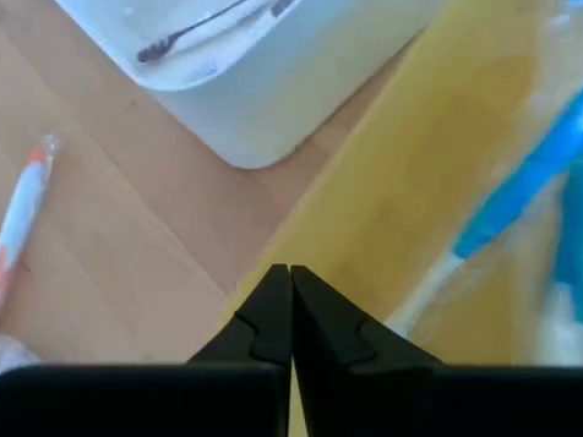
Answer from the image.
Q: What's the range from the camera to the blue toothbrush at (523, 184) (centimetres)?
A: 16.8cm
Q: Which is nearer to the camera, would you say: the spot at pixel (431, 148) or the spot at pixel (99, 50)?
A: The spot at pixel (431, 148)
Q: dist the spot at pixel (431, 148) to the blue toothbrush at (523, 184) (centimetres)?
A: 3.9cm
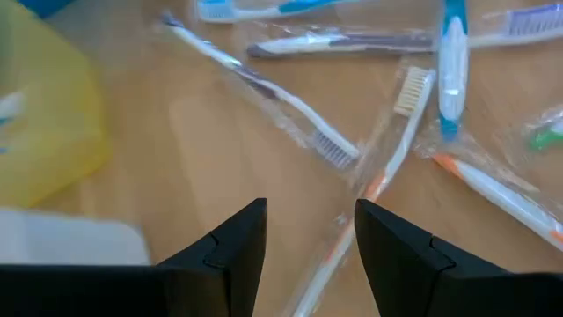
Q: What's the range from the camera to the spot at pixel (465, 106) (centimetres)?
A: 15.8cm
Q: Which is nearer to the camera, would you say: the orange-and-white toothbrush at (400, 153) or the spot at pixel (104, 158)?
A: The orange-and-white toothbrush at (400, 153)
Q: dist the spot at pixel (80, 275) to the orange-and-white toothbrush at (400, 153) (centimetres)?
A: 15.4cm
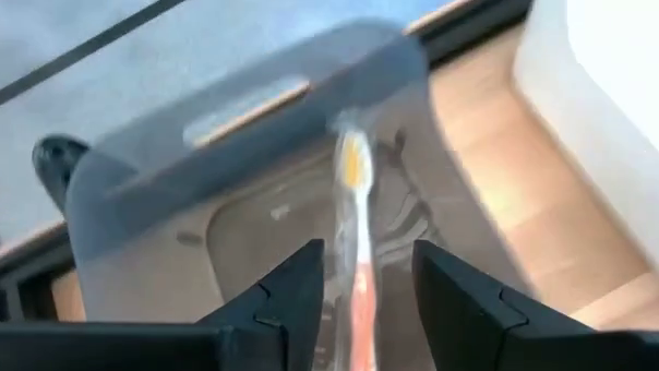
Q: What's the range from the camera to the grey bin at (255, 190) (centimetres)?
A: 20.3cm
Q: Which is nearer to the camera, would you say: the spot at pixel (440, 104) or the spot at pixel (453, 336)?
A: The spot at pixel (453, 336)
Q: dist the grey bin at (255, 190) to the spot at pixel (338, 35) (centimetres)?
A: 10.2cm
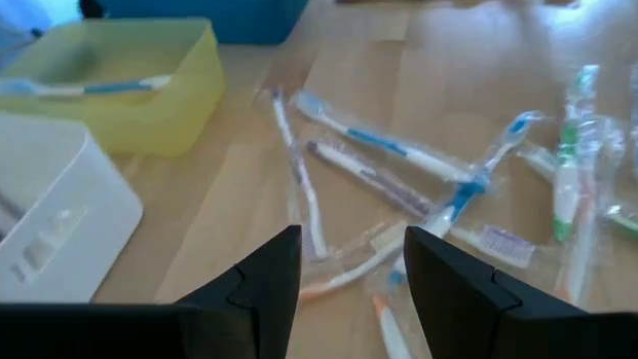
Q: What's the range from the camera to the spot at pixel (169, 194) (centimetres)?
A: 28.2cm
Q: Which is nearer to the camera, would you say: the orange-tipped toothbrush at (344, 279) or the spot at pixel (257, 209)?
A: The orange-tipped toothbrush at (344, 279)
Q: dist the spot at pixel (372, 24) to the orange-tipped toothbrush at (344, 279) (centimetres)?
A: 31.5cm
